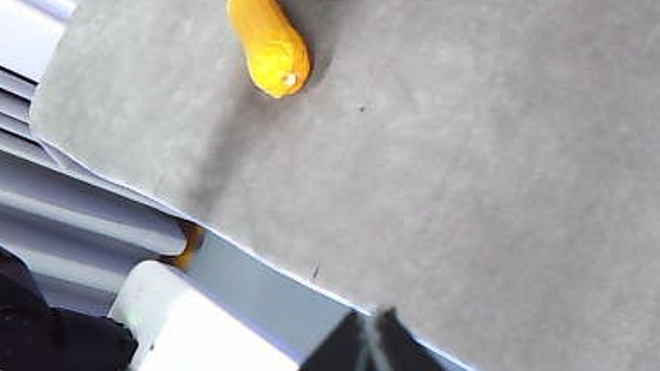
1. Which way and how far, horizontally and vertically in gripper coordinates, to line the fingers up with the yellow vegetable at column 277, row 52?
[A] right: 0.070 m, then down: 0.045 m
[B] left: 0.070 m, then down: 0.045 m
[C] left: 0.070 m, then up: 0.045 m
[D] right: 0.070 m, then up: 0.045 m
[B]
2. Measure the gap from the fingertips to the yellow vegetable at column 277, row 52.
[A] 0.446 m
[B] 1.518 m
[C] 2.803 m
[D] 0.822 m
[A]
